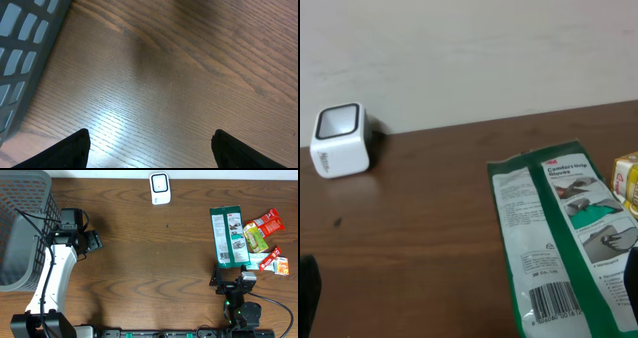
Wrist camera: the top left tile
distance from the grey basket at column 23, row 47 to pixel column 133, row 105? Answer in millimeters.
Just about 145 mm.
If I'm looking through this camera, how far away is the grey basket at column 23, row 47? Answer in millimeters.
The depth is 146 mm.
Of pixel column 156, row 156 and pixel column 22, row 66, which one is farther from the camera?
I'd go with pixel column 156, row 156.
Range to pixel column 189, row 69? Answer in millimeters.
I'd estimate 228 mm.
